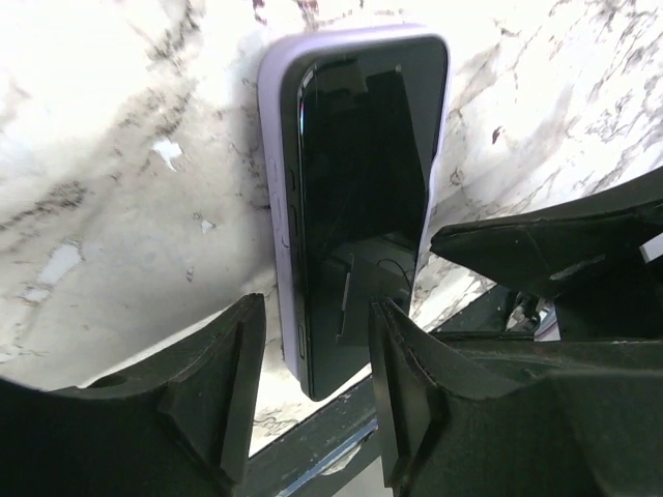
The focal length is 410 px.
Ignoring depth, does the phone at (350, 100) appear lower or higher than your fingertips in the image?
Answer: higher
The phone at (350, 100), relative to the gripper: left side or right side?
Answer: right
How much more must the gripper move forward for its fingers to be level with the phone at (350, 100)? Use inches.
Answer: 1.1 in
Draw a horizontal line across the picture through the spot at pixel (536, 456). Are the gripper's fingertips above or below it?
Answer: above
